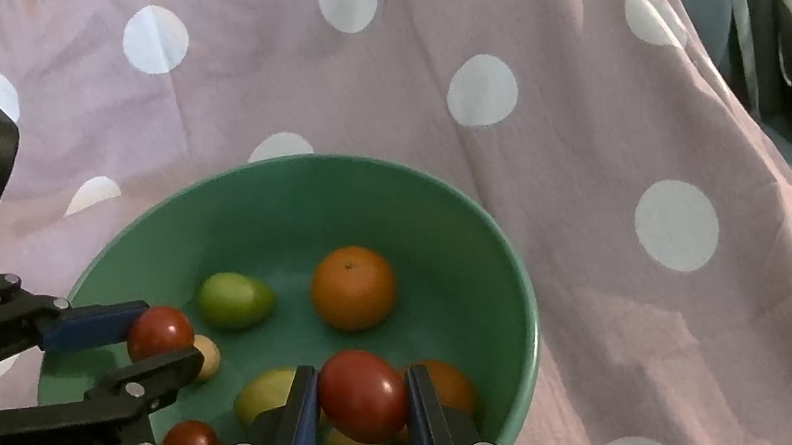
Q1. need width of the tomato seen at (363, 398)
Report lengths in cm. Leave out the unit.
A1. 2.9

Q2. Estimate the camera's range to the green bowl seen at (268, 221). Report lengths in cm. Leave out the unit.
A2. 23.1

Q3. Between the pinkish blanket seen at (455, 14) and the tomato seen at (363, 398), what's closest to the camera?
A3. tomato

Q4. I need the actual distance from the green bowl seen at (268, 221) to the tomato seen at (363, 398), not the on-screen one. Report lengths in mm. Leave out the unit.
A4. 152

